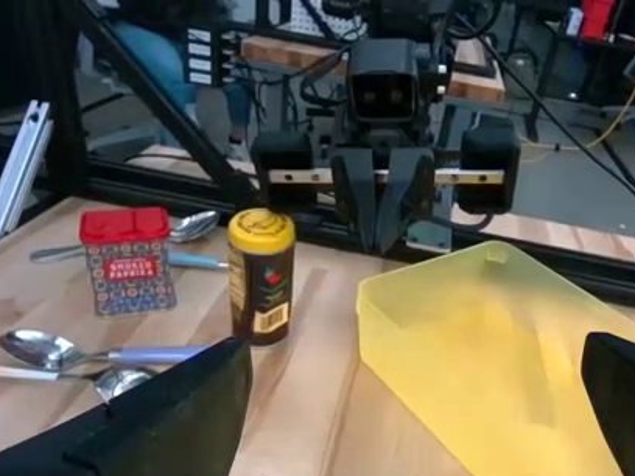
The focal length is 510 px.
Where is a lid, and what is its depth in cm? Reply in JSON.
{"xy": [133, 224], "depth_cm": 40.6}
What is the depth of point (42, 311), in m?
0.421
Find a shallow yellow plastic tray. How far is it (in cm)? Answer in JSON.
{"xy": [475, 321], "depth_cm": 50.0}
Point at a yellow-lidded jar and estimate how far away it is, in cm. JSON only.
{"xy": [262, 231], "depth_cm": 37.2}
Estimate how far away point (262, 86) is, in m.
1.630
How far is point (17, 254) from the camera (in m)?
0.480
